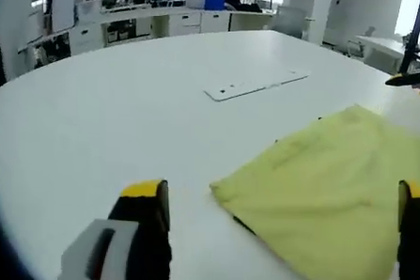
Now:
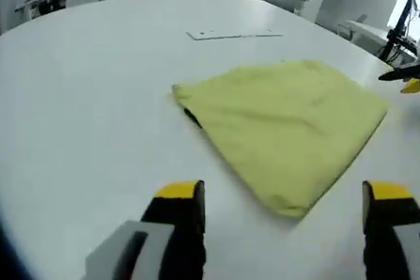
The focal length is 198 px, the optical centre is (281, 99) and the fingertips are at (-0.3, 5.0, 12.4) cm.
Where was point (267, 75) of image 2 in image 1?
[309, 146]
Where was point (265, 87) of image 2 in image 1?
[314, 165]
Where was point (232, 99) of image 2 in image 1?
[283, 191]
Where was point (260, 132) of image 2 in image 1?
[324, 231]
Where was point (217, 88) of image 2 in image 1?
[260, 179]
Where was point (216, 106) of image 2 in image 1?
[267, 207]
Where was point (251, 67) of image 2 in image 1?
[289, 137]
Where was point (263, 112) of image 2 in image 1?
[320, 201]
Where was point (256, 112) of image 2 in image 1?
[313, 204]
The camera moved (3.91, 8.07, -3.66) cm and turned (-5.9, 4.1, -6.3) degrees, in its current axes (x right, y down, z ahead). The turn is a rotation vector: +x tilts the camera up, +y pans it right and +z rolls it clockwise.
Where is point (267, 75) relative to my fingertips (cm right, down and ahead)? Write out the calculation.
Match in image 1: (309, 146)
Lens distortion: small
With the camera's turn undone = (309, 146) rotated by (5.9, -4.1, 6.3) degrees = (290, 127)
Parallax in y = 127 - 75 = 52 px
Pixels from centre = 127 - 99 = 28 px
Depth = (focal length × move down - pixels from centre × move ahead) / parallax = (198 × 8.07 - 28 × (-3.66)) / 52 = (1597.86 - (-102.48)) / 52 = 1700.34 / 52 = 32.7 cm
Right of the camera = (x - centre x) × depth / focal length = (267 - 281) × 32.7 / 198 = -2.3 cm
Down from the camera = (y - centre y) × depth / focal length = (75 - 99) × 32.7 / 198 = -4.0 cm
Offset = (right, down, depth) - fingertips = (-2.3, -4.0, 32.7) - (-0.3, 5.0, 12.4) = (-2.0, -9.0, 20.3) cm
Between the fingers? no
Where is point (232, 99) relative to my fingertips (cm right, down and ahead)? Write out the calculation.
Match in image 1: (283, 191)
Lens distortion: too large to triangulate
Depth ≈ 24.8 cm
Right of the camera ≈ -6.3 cm
Down from the camera ≈ -0.1 cm
Offset = (right, down, depth) - fingertips = (-6.3, -0.1, 24.8) - (-0.3, 5.0, 12.4) = (-6.0, -5.1, 12.4) cm
Between the fingers? no
